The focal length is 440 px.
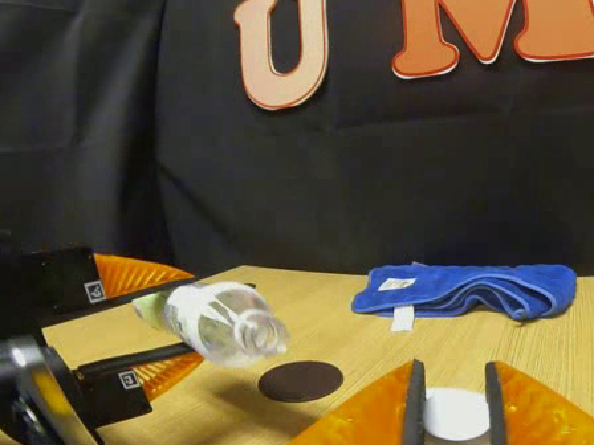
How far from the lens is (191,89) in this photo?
1.01 metres

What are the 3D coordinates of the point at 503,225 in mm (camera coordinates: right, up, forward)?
(310, -10, 586)

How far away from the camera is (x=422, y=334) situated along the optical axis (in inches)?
19.67

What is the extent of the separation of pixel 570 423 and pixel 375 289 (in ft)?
1.91

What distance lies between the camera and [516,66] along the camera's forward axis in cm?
49.7

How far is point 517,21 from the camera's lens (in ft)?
1.56

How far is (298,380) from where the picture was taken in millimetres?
439

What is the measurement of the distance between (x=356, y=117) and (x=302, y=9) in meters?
0.29

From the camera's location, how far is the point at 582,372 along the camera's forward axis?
308mm

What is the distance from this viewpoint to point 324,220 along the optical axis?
31.97 inches

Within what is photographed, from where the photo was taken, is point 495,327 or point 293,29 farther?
point 293,29

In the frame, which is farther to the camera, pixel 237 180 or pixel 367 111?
pixel 237 180

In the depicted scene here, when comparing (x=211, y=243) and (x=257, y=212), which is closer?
(x=257, y=212)

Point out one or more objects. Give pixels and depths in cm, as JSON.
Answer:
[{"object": "white teacup lid", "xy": [456, 417], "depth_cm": 11.2}]

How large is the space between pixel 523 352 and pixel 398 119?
45.3 cm

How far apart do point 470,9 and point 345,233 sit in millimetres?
497

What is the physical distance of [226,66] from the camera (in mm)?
923

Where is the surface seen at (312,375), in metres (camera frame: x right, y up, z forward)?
(0.005, -0.192, 0.446)
